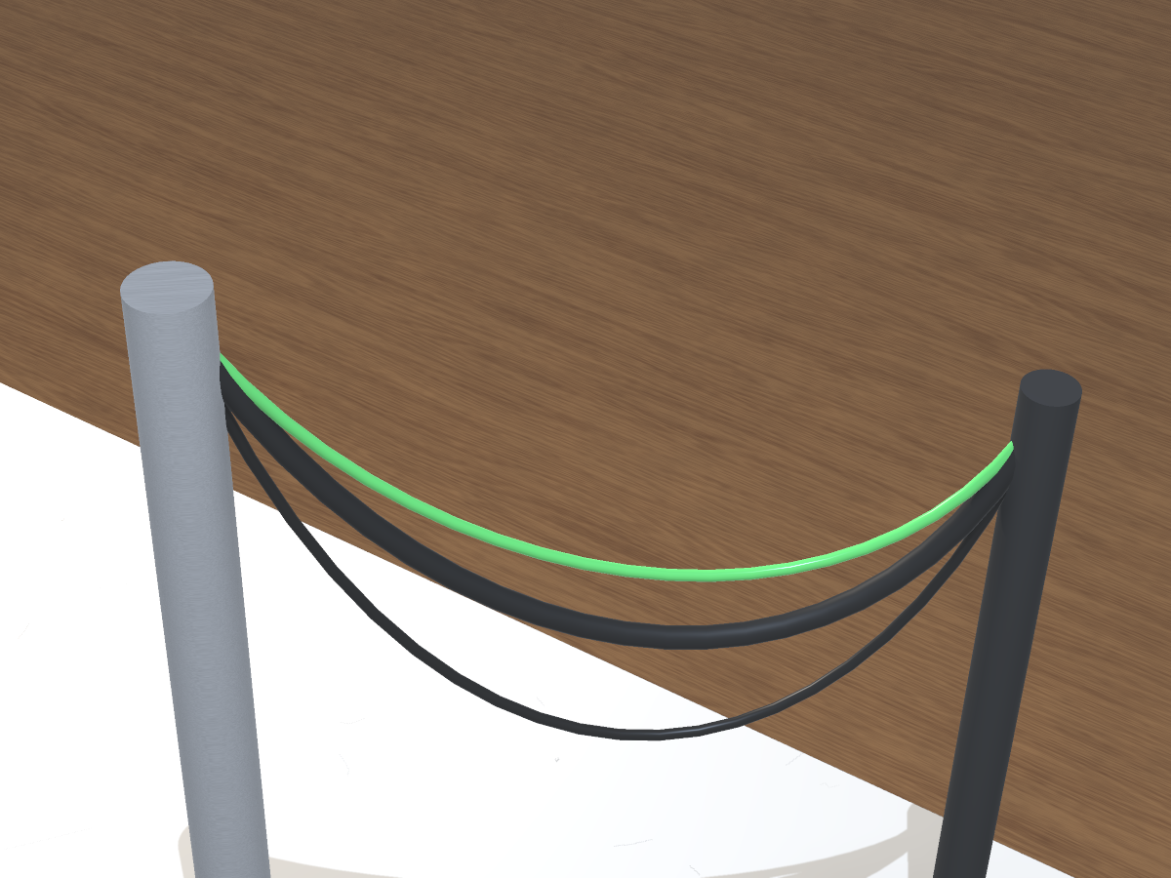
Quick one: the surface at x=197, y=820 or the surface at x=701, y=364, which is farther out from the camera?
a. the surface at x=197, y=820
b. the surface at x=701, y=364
b
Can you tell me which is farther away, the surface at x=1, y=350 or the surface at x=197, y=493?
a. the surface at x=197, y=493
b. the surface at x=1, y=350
b
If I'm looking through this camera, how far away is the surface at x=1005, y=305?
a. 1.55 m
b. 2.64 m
b
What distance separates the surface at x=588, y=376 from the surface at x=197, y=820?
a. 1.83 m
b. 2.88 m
a
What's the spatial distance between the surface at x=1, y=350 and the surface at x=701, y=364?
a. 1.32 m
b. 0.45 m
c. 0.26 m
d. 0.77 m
d
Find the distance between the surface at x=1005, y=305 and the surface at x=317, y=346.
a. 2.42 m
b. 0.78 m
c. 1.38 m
b
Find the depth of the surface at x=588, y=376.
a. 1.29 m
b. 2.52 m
b
